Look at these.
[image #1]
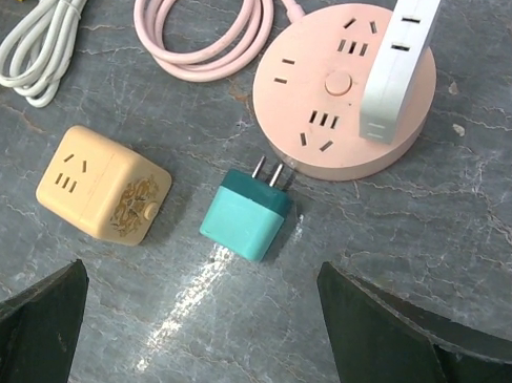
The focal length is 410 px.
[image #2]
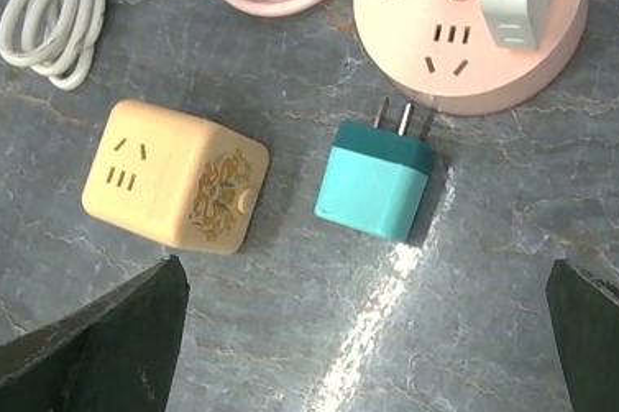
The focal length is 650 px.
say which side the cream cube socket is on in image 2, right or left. Left
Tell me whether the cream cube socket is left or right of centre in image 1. Left
